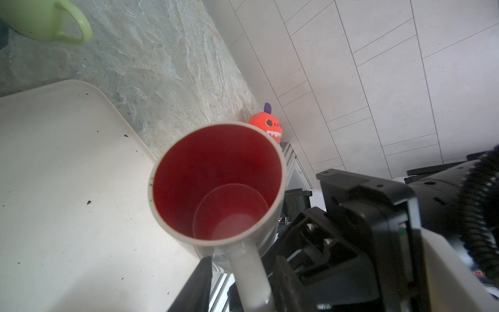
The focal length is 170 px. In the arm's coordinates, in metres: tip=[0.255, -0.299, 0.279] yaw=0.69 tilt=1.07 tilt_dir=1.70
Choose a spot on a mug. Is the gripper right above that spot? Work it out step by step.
Mug: pixel (33, 17)
Where the gripper would land: (239, 266)
Offset right in the picture: about -0.157 m
Offset up in the picture: about 0.255 m
Picture right, in the arm's axes = (cos(yaw), sin(yaw)) = (cos(0.69), sin(0.69)) = (0.771, 0.637)
Picture up, in the arm's axes = (-sin(yaw), cos(yaw)) = (-0.637, 0.771)
Move = offset right * picture right + offset up * picture up = -0.157 * (0.771, 0.637) + 0.255 * (-0.637, 0.771) = (-0.283, 0.097) m
New position = tip + move = (0.255, -0.299) + (-0.283, 0.097) = (-0.028, -0.202) m
Distance to move = sqrt((-0.283)^2 + 0.097^2) = 0.299 m
Lined up (within 0.02 m)? 0.299 >= 0.02, so no
